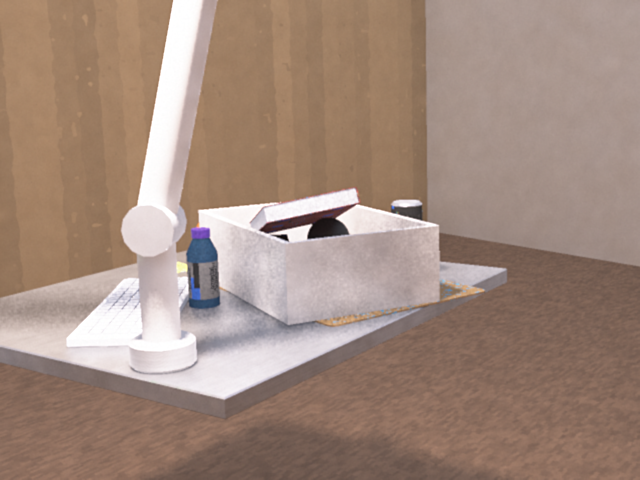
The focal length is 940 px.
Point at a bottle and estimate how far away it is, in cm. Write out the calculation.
Position in the image: (202, 270)
Opposite edges: (200, 227), (204, 308)
Span in the image = √((204 − 200)² + (308 − 227)²) = 81 px
Actual span ≈ 12.8 cm
Depth = focal length × actual span / span in the image = 940 × 12.8 / 81 = 148.5 cm
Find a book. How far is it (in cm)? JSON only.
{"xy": [304, 211], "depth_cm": 146.7}
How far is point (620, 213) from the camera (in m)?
4.905
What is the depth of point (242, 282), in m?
1.509
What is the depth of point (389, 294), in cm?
142.6
